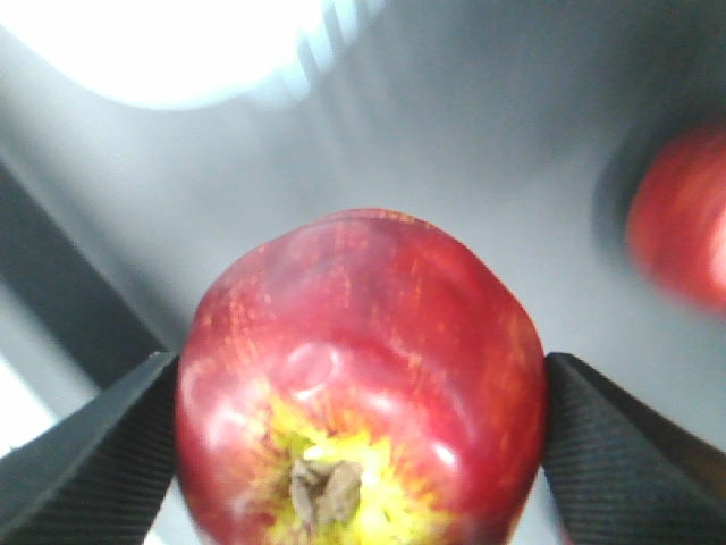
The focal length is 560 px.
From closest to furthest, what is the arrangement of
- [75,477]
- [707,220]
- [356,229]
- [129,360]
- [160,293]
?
1. [75,477]
2. [356,229]
3. [707,220]
4. [129,360]
5. [160,293]

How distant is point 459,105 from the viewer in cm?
29.8

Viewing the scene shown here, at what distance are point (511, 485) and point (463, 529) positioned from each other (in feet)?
0.04

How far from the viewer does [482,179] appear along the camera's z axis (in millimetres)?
300

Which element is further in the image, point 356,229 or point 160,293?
point 160,293

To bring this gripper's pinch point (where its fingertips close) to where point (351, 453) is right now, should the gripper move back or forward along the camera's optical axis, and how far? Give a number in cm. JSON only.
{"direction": "back", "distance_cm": 3.1}

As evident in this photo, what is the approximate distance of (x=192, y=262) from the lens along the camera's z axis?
0.31 meters

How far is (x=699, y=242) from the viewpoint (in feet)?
0.77

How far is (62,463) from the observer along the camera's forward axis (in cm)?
7.7

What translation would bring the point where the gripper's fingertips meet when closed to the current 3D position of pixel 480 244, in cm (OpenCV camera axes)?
(6.0, -3.6, 18.2)

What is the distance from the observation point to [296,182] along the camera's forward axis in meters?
0.30

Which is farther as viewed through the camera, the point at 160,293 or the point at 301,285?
the point at 160,293

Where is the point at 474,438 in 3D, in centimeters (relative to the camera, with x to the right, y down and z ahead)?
(1.6, 2.8, 8.8)

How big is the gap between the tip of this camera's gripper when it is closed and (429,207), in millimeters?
193

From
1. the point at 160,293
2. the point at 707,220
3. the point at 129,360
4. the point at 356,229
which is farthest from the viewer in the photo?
the point at 160,293

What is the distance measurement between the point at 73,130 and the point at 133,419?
0.838 ft

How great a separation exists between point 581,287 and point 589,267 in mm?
12

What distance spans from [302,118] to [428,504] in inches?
9.59

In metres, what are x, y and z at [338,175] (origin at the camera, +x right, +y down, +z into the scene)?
(-0.015, -0.043, 0.303)

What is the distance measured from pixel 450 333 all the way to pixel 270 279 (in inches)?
1.26

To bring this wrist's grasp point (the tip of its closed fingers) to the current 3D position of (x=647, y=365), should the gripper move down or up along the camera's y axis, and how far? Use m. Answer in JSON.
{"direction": "down", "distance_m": 0.028}

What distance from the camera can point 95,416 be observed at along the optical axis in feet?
0.30

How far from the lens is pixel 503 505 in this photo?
9.2cm

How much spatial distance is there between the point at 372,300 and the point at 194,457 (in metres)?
0.04

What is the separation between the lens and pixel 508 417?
0.09m

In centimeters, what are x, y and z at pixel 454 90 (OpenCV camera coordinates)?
(4.5, -8.6, 29.7)

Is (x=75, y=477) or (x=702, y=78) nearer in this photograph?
(x=75, y=477)
